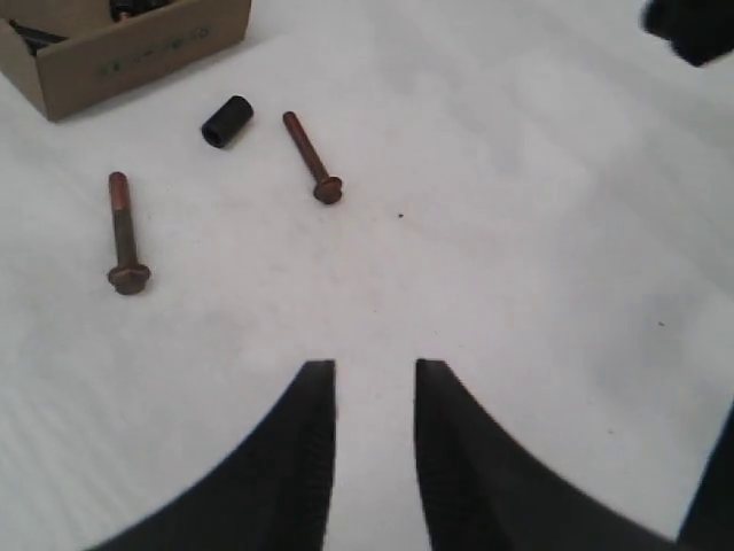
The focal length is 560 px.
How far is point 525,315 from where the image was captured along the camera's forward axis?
1.247 ft

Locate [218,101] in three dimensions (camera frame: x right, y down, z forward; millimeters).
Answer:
(-102, -102, 387)

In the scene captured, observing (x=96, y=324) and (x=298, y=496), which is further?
(x=96, y=324)

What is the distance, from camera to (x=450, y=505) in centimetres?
8.2

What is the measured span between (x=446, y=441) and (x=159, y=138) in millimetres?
324

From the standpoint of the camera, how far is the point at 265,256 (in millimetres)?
341

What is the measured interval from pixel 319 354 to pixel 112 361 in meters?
0.106

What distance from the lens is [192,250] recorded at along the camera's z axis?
329 millimetres

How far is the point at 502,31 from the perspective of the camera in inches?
20.81

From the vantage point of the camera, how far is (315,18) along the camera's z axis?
0.458 metres

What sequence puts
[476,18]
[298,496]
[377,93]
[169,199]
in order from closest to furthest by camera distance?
[298,496], [169,199], [377,93], [476,18]

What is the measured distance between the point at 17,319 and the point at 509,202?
12.68 inches

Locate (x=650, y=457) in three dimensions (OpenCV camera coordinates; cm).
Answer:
(17.6, 12.9, 35.7)

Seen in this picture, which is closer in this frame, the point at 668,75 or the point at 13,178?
the point at 13,178

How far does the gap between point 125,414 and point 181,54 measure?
9.24 inches

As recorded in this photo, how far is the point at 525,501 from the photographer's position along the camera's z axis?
0.068 m

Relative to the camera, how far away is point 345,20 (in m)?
0.468
